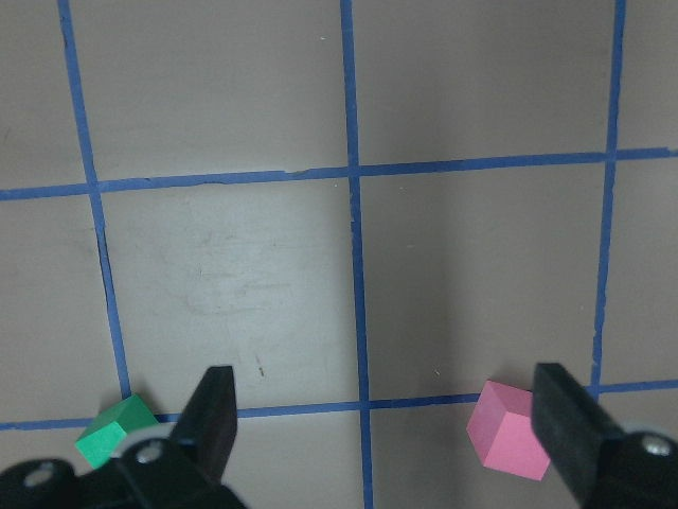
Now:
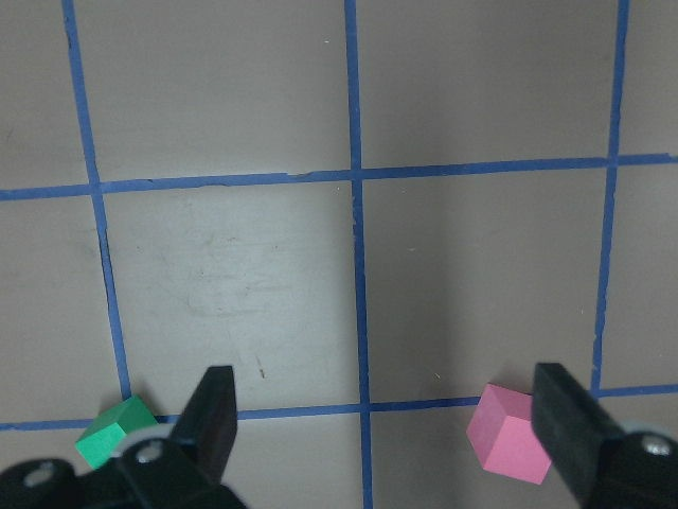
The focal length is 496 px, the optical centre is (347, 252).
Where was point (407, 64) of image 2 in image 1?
[403, 60]
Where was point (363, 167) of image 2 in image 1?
[361, 163]
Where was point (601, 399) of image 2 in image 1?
[601, 395]
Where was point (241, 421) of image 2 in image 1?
[240, 420]
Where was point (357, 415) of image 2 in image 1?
[357, 412]
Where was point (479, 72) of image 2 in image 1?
[476, 68]
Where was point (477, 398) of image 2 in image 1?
[476, 394]
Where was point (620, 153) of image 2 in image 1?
[618, 147]
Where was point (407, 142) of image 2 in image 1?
[404, 139]
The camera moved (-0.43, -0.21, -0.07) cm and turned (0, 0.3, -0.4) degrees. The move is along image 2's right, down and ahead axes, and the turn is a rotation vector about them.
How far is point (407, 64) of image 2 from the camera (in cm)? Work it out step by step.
Match in image 1: (403, 60)
Lens distortion: small
Without the rotation = (403, 60) rotated by (0, -0.3, 0.4) degrees = (402, 60)
Shift in x = 402 - 407 = -5 px, too small to triangulate
Depth ≈ 43.8 cm
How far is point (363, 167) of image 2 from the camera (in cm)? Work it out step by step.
Match in image 1: (361, 163)
Lens distortion: small
Without the rotation = (361, 163) rotated by (0, -0.3, 0.4) degrees = (359, 163)
Shift in x = 359 - 363 = -4 px, too small to triangulate
Depth ≈ 45.7 cm
